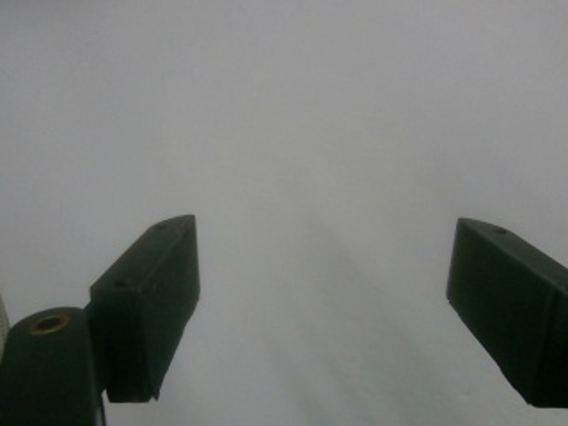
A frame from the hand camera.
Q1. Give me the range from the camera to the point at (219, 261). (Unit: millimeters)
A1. 198 mm

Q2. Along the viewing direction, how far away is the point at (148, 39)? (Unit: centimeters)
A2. 27.0 cm

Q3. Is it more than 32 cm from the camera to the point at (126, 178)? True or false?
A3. False

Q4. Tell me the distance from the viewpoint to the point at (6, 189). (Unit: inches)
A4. 8.8 in

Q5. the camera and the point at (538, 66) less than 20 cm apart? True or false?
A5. False

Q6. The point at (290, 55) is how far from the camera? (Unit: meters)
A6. 0.261 m

